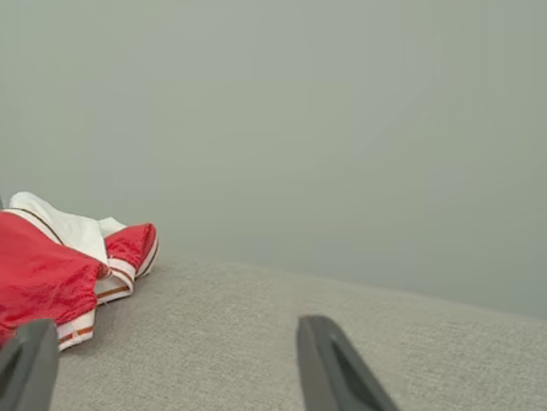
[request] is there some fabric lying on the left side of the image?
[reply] yes, on the left
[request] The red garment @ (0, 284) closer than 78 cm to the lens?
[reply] Yes.
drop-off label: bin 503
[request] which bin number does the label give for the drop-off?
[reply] bin 503
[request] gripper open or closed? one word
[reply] open
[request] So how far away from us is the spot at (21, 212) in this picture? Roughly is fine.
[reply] From the viewpoint of this photo, the spot at (21, 212) is 43 cm away.
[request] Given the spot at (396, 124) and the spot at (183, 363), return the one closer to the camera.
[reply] Between the spot at (396, 124) and the spot at (183, 363), the one closer to the camera is the spot at (183, 363).
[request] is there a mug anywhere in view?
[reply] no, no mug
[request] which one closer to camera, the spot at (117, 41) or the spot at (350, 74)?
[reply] Of the spot at (350, 74) and the spot at (117, 41), the one nearer the lens is the spot at (350, 74).
